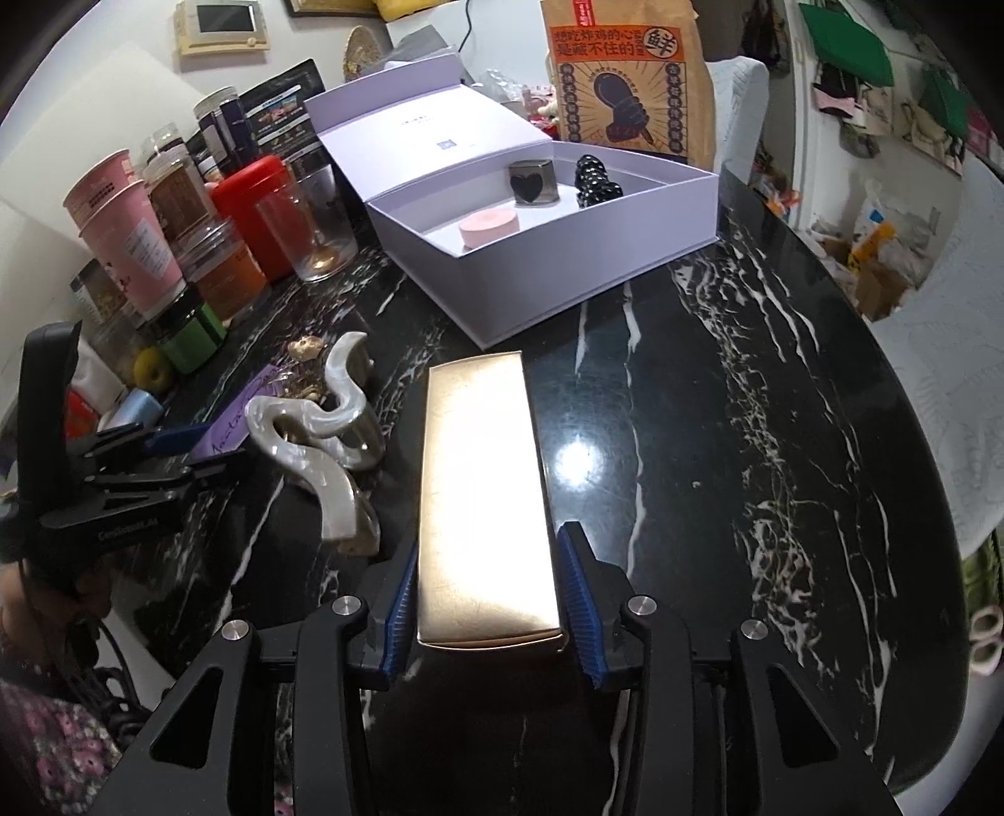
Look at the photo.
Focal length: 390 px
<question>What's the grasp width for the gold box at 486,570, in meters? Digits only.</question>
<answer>0.035</answer>
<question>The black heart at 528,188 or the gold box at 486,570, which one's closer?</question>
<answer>gold box</answer>
